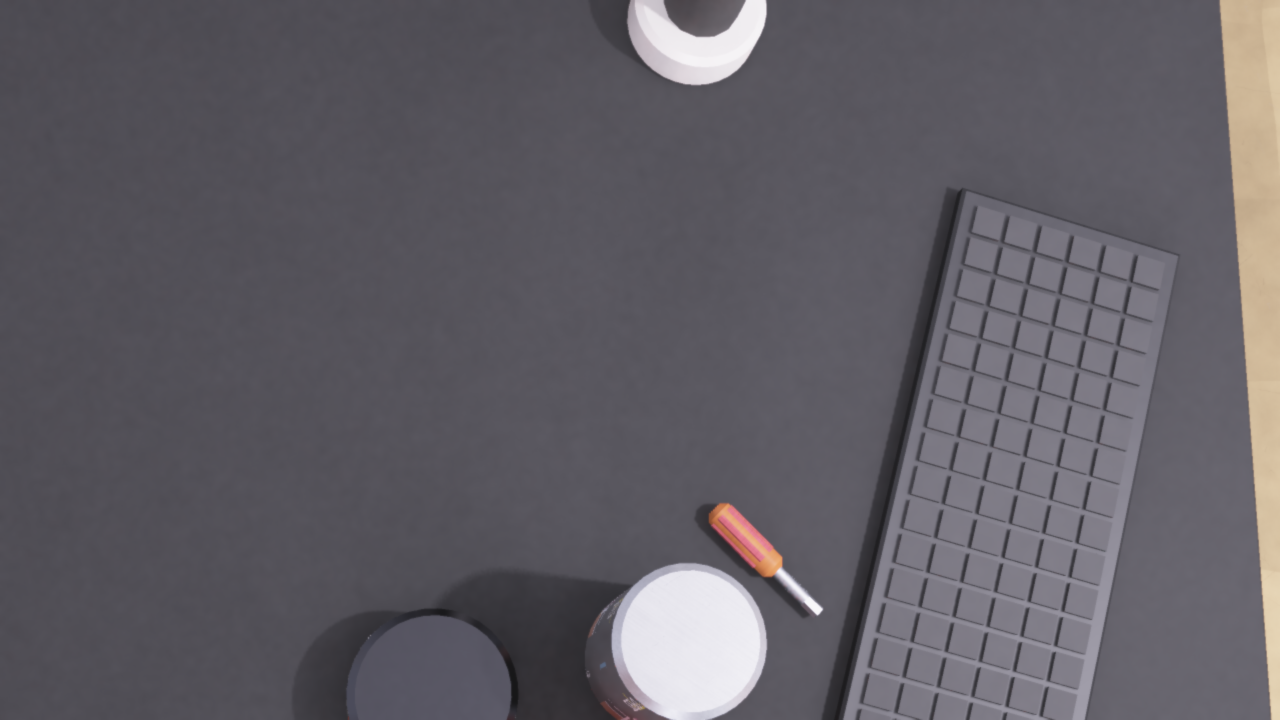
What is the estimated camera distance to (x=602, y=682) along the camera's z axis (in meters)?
0.995

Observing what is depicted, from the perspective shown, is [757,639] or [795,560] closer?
[757,639]

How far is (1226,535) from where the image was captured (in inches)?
43.85

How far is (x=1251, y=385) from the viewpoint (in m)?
1.943

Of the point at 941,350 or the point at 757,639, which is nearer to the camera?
the point at 757,639

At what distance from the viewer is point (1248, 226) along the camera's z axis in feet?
6.495

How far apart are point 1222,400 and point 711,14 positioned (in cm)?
36.1

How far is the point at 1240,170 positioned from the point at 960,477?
3.386 ft

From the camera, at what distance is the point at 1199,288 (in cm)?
114.4

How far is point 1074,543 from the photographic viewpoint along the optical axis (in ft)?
3.559

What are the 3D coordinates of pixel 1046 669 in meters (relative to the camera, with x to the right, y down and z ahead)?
(0.214, 0.163, 1.064)

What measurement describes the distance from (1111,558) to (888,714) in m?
0.151

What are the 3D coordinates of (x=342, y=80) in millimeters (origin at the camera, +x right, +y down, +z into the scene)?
(-162, -152, 1095)

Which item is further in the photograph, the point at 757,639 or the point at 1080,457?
the point at 1080,457

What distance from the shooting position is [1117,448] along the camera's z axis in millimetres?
1098

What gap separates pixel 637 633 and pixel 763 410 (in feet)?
0.627

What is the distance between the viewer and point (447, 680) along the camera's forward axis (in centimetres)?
99.8
